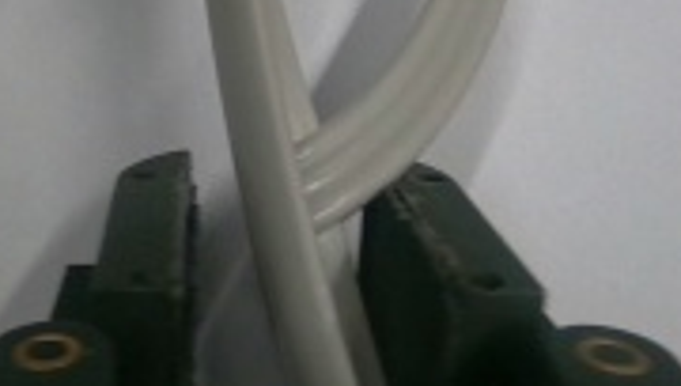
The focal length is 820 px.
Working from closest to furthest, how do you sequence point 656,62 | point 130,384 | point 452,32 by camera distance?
point 130,384, point 452,32, point 656,62

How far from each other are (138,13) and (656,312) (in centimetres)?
8.4

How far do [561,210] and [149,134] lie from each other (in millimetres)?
59

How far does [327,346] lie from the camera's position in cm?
7.9

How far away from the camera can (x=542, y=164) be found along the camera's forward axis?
4.83 inches

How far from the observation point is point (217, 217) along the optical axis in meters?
0.101

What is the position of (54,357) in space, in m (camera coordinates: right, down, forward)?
(-0.023, 0.013, 0.064)

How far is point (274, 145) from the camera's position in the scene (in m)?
0.083

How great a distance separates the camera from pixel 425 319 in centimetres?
7.6

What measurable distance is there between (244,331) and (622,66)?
0.070 m

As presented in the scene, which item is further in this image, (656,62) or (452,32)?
(656,62)

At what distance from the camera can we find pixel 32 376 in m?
0.060

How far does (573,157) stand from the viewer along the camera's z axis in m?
0.124

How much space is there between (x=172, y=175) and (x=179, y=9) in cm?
4.2

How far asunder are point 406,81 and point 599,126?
0.044 m

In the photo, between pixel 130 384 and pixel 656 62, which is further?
pixel 656 62

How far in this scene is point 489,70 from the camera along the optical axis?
126 millimetres

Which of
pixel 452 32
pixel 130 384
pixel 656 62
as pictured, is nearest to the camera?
pixel 130 384

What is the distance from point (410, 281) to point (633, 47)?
0.071m

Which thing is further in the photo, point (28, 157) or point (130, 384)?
point (28, 157)

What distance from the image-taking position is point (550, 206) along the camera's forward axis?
0.121 metres

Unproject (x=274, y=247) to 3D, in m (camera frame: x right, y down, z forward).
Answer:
(-0.007, 0.005, 0.081)

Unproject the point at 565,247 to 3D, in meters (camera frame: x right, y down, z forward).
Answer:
(0.030, 0.007, 0.119)
